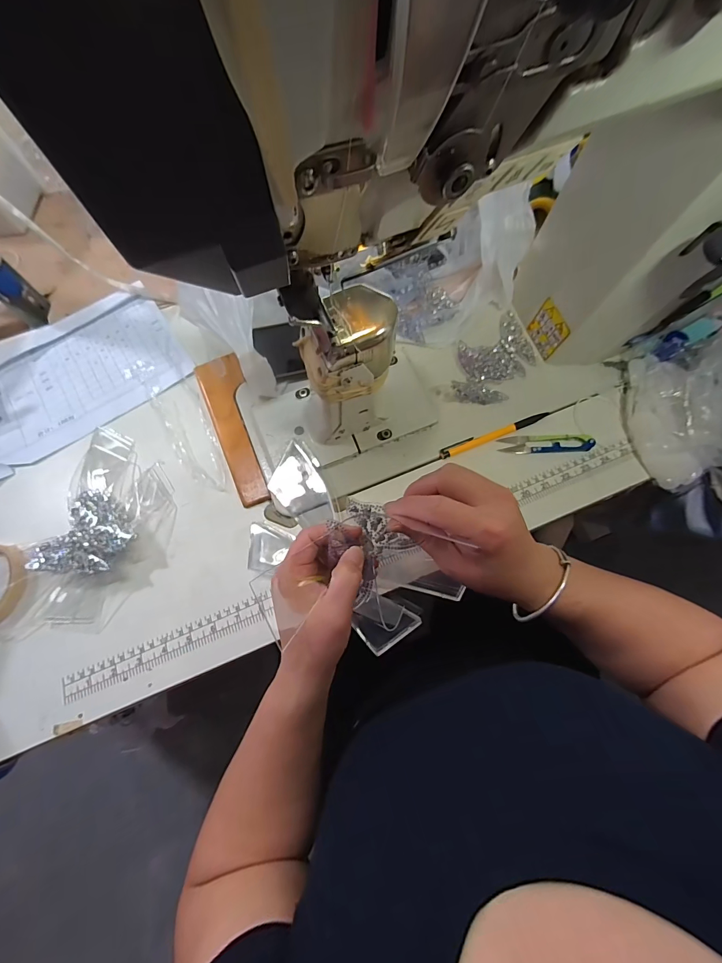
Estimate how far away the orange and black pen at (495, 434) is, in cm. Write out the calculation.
Edges: (439, 456), (549, 414)
Actual size parallel to the image plane ≈ 13.9 cm
Size in pixels = √((549 - 439)² + (456 - 414)²) = 118 px
Focal length ≈ 370 px
Depth = focal length · actual size / size in pixels = 370 · 13.9 / 118 = 43.6 cm
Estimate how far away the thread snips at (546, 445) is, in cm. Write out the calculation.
Edges: (500, 445), (596, 443)
Actual size parallel to the image plane ≈ 11.2 cm
Size in pixels = √((596 - 500)² + (445 - 443)²) = 96 px
Depth = focal length · actual size / size in pixels = 370 · 11.2 / 96 = 43.2 cm
